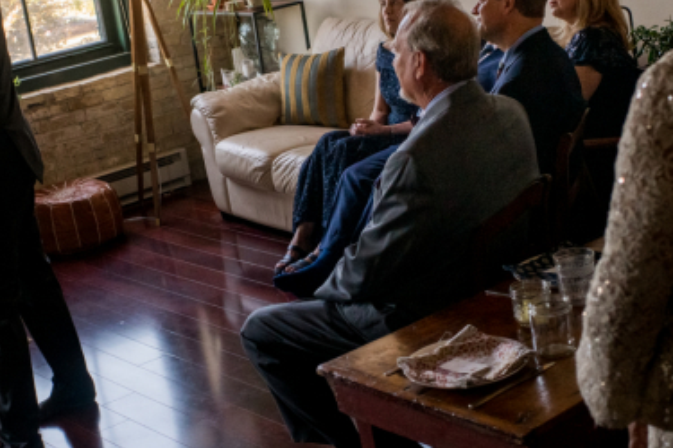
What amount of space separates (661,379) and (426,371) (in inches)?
36.4

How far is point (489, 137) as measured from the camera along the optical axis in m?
2.78

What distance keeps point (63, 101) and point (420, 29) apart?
4160 mm

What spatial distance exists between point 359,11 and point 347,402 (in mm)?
4208

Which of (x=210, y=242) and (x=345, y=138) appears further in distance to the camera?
(x=210, y=242)

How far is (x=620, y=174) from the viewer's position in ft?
4.54

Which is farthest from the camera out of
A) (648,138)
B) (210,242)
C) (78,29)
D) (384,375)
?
(78,29)

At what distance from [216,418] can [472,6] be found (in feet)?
8.94

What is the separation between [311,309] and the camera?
9.93 feet

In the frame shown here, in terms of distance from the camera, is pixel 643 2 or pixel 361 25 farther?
pixel 361 25

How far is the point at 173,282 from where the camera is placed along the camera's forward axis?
5.34 metres

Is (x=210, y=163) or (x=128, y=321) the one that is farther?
(x=210, y=163)

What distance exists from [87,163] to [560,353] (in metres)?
4.87

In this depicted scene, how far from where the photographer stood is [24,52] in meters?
6.73

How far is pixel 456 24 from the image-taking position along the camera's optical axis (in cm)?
283

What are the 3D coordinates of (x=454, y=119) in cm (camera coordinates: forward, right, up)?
(273, 28, 25)

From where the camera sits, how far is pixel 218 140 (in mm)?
6024

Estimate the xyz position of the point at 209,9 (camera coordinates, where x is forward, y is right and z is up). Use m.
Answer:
(6.76, -0.76, 1.28)

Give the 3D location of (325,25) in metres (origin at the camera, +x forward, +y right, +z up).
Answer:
(6.34, -0.06, 1.11)

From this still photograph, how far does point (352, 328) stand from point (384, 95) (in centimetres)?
225

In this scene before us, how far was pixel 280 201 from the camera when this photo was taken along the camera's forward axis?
5.67 metres

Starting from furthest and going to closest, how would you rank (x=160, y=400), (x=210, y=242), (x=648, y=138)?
(x=210, y=242) → (x=160, y=400) → (x=648, y=138)

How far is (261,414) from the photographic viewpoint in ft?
12.5
